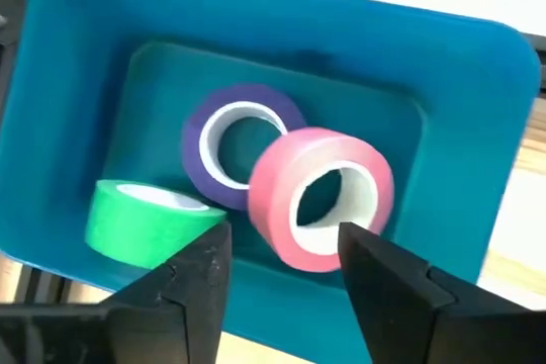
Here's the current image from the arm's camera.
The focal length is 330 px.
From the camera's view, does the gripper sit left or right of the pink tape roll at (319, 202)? Left.
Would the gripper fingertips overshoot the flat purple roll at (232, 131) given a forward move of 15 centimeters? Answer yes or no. Yes.
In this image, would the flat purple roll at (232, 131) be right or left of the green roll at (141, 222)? Right.
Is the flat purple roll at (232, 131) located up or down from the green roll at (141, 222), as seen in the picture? Up.
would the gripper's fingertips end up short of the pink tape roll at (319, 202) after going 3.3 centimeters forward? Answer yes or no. Yes.
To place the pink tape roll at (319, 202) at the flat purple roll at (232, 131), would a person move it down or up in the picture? Up.
